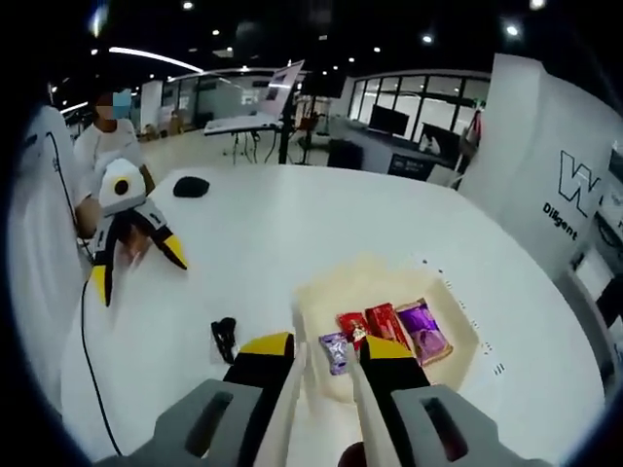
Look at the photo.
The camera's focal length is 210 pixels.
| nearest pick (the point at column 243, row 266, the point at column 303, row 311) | the point at column 303, row 311 |
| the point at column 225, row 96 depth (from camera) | 3.670 meters |
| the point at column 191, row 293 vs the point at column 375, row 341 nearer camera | the point at column 375, row 341 |
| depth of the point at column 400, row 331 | 0.196 meters |
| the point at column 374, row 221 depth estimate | 0.422 meters |
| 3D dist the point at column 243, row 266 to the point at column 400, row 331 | 0.212 meters |
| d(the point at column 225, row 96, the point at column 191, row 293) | 5.518 meters |
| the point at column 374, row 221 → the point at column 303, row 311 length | 0.278 meters |
